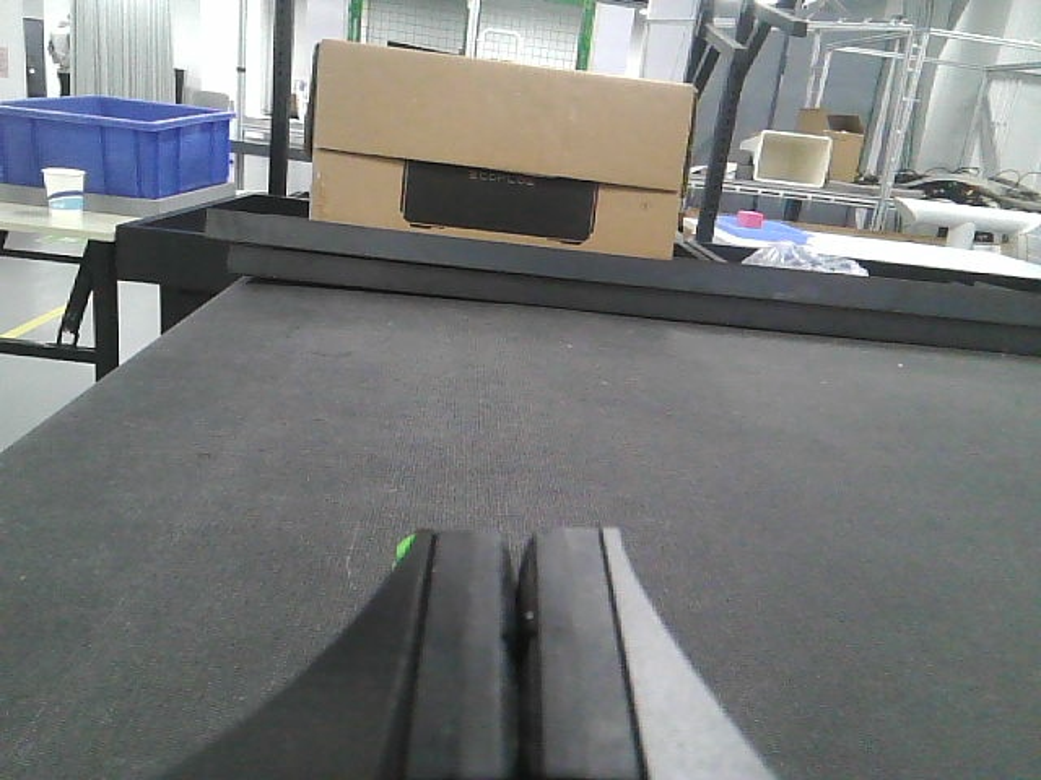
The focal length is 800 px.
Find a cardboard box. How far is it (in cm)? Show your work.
Pixel: (498, 147)
Edges: (310, 128), (682, 174)
Apparent size = sqrt((682 - 310)^2 + (174 - 128)^2) = 375 px
Real size ≈ 44.3 cm
Distance from the camera = focal length * real size / apparent size = 800 * 44.3 / 375 = 94.5 cm
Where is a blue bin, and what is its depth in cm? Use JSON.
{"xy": [113, 143], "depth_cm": 136.9}
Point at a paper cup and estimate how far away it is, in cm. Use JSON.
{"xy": [65, 187], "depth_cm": 131.5}
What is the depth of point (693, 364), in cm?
81.5
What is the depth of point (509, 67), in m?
0.950
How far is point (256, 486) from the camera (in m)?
0.475
